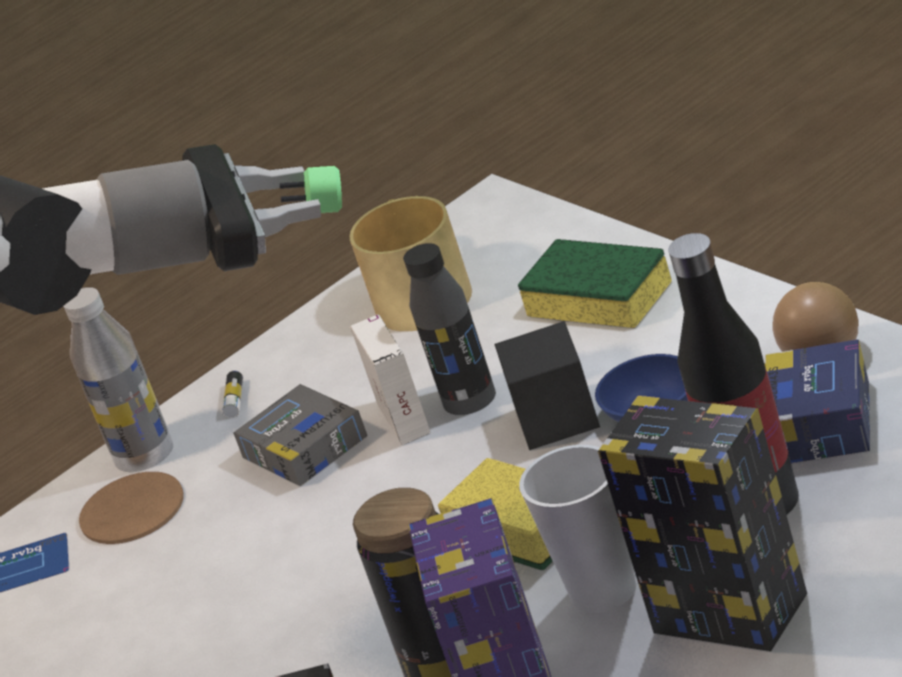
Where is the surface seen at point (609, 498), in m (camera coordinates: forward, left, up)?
(2.158, -0.112, -0.113)

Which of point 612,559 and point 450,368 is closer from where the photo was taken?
point 612,559

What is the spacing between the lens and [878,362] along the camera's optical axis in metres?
2.369

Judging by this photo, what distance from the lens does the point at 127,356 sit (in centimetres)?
247.7

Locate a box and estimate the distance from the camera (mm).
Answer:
(704, 521), 2076 mm

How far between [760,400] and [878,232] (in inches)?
61.24

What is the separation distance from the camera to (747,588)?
209.5 cm

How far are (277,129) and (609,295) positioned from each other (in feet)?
6.266

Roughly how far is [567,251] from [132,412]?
1.267 ft

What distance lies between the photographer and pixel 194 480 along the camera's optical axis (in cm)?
249.2

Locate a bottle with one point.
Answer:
(447, 333)

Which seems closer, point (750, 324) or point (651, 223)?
point (750, 324)

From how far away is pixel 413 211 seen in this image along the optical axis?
2.615 meters

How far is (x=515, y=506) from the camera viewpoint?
2280 mm

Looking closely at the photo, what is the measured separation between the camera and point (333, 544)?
7.768 feet

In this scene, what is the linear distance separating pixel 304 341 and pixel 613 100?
63.07 inches

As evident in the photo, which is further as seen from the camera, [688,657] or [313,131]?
[313,131]

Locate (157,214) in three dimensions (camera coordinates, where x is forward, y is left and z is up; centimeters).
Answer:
(214.3, 20.6, 8.6)

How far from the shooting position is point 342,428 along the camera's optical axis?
245.6 centimetres
